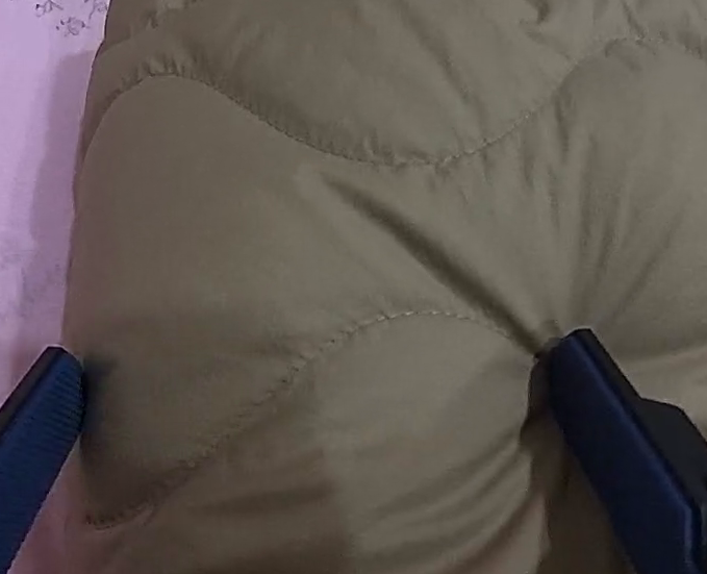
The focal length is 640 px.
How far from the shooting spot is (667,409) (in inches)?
3.72

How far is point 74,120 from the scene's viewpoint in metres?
0.204

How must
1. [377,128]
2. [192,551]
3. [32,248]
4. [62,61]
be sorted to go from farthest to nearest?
[62,61] → [32,248] → [377,128] → [192,551]

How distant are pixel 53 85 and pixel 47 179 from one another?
42mm

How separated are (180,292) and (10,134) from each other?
0.411 ft

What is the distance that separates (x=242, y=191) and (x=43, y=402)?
0.180 feet

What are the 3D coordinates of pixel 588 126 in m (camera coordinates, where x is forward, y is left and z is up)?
(0.129, -0.051, 0.033)

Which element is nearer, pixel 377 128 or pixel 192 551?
pixel 192 551

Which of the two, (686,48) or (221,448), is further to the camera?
(686,48)

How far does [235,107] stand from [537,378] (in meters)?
0.083

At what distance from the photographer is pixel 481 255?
11.8 cm

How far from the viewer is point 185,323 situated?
0.377ft

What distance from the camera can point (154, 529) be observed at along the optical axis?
106mm

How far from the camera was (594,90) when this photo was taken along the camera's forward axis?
0.433 ft

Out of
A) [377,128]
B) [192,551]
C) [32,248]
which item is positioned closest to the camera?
[192,551]

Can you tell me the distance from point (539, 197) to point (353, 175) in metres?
0.038

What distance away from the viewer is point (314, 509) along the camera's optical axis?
0.099 metres

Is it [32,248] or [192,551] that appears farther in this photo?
[32,248]

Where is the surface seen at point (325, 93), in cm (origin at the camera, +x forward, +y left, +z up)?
(12.7, 0.6, 3.9)

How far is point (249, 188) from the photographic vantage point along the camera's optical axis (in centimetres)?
12.2

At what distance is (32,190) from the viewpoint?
18.9 centimetres

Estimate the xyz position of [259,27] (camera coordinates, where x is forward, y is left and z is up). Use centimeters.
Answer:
(13.6, 2.1, 5.8)

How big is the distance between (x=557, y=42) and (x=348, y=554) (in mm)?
115
